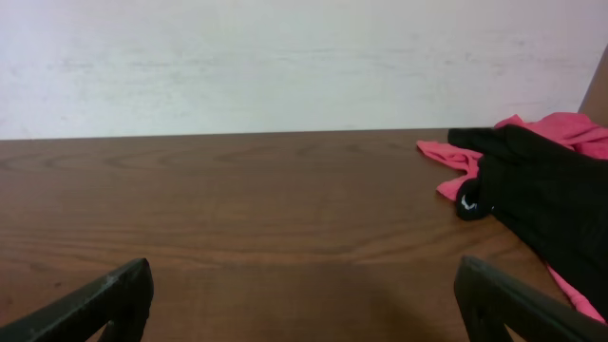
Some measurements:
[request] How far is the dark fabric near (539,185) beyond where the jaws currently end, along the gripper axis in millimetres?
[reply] 262mm
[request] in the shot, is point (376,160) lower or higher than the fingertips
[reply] higher
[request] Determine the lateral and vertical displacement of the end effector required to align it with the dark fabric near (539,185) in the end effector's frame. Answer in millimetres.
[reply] right by 289mm, then down by 102mm
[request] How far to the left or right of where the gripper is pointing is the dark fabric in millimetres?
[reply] right by 289mm
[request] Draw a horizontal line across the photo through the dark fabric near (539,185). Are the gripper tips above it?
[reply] no
